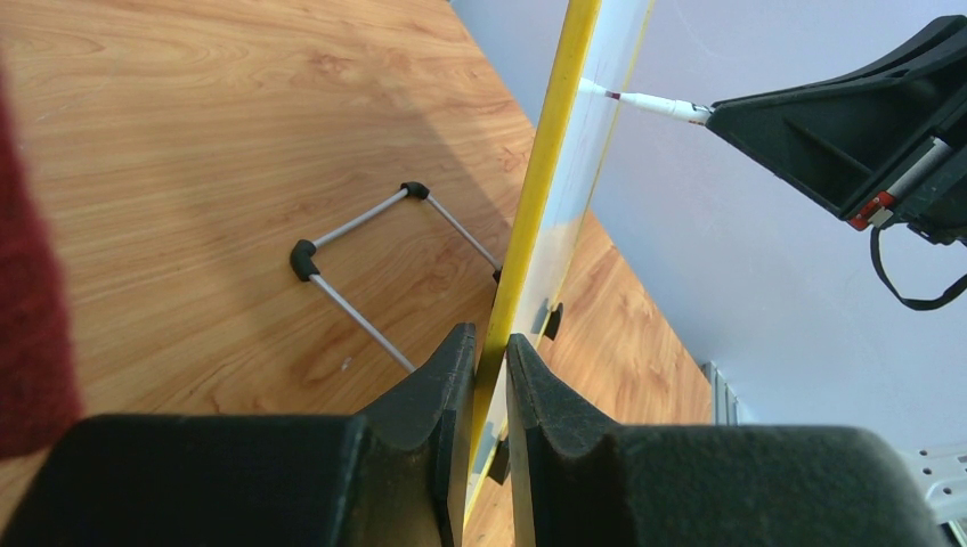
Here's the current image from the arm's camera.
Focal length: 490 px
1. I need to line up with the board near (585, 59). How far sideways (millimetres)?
Estimate: 19 mm right.
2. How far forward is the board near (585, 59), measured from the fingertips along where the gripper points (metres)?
Still 0.017 m.
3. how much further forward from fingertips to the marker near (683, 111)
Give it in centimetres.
15.4 cm.
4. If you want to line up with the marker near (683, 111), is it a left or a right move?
Easy: right.
